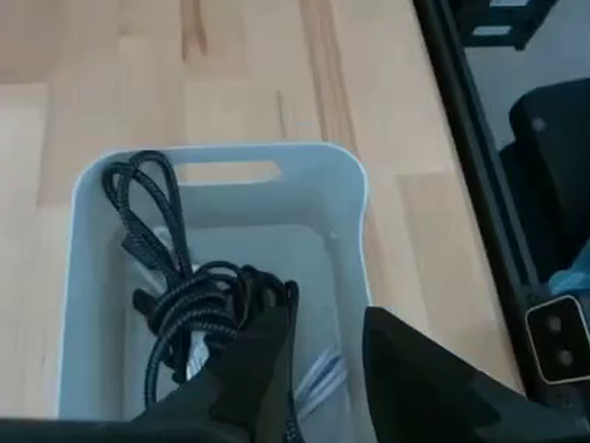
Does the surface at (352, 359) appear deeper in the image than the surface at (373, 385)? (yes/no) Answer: Yes
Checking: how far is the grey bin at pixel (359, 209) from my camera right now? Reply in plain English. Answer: The grey bin at pixel (359, 209) has a depth from the camera of 24.3 cm.
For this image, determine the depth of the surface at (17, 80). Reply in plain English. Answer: The distance from the camera to the surface at (17, 80) is 34.7 cm.
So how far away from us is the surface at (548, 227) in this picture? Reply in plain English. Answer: The surface at (548, 227) appears at a camera distance of 60.7 cm.
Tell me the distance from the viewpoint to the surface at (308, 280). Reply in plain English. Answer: The distance between the lens and the surface at (308, 280) is 29.3 cm.
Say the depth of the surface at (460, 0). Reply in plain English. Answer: Measured from the camera, the surface at (460, 0) is 57.2 cm away.
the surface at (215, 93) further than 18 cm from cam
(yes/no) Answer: Yes
